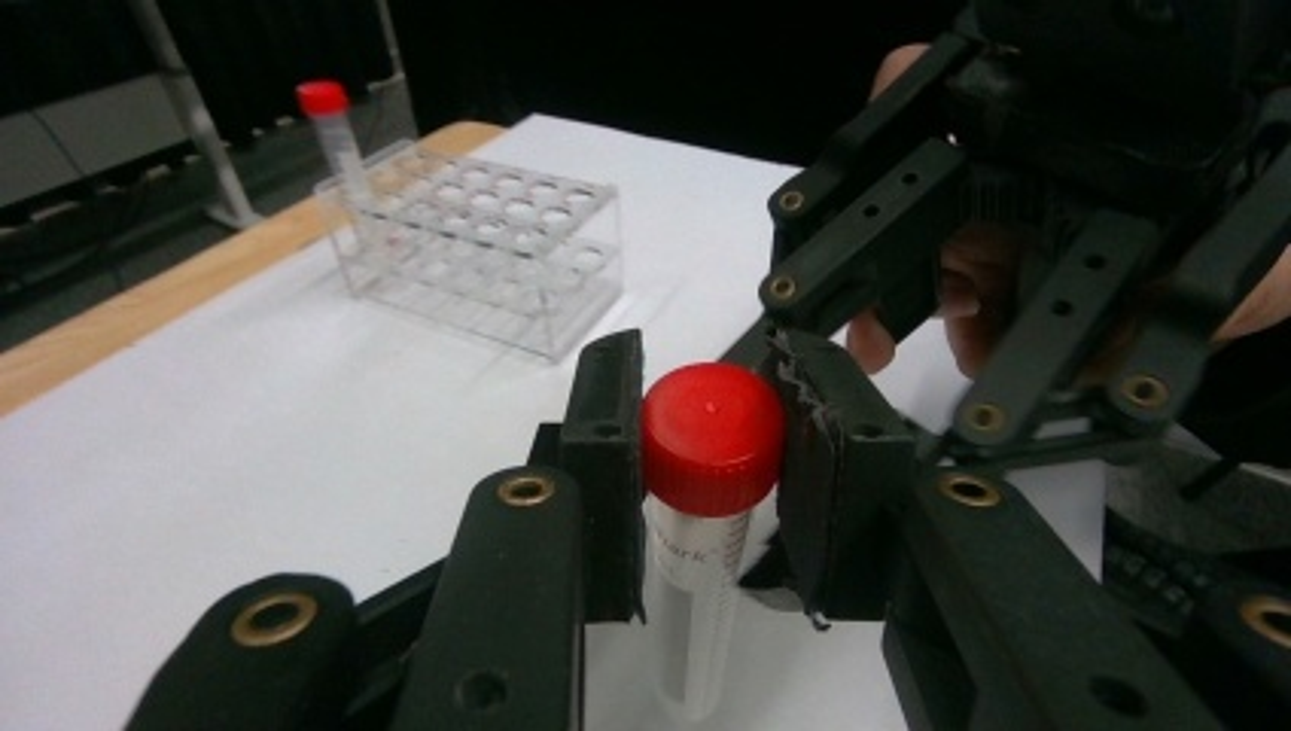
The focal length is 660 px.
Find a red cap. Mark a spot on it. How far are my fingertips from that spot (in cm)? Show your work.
Where the fingertips would meet: pixel (702, 410), depth ≈ 11.4 cm
Red cap: pixel (710, 406), depth ≈ 9.2 cm
Ahead = object depth - fingertip depth = 9.2 - 11.4 = -2.2 cm
Right of the fingertips ≈ -0.1 cm
Down from the fingertips ≈ -0.2 cm
Distance = √(ahead² + right² + down²) = √((-2.2)² + (-0.1)² + (-0.2)²) = 2.2 cm
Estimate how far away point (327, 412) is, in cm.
34.3
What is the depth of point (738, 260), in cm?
44.2
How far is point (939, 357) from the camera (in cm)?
36.4
